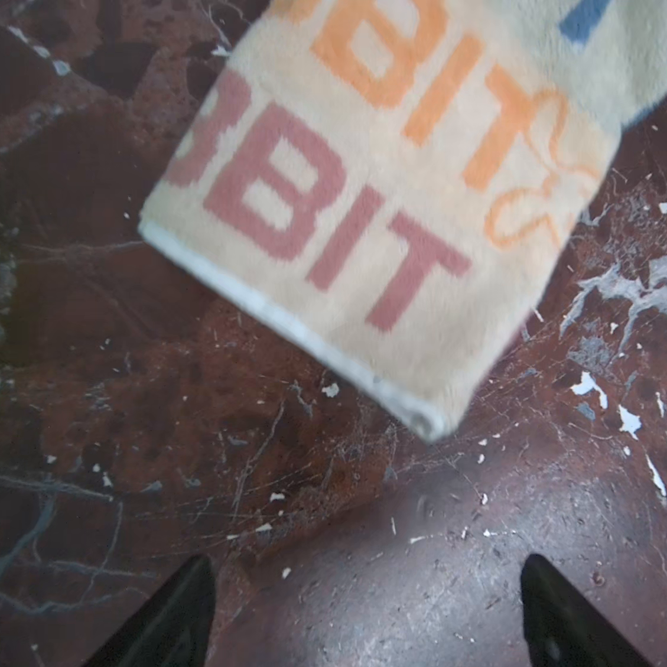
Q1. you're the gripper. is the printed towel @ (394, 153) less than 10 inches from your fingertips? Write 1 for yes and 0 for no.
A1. 1

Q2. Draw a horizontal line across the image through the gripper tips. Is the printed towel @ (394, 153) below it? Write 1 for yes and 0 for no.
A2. 0

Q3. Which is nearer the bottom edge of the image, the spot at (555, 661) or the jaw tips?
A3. the spot at (555, 661)

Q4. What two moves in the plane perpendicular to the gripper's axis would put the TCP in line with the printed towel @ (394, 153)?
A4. right by 0.5 inches; up by 3.3 inches

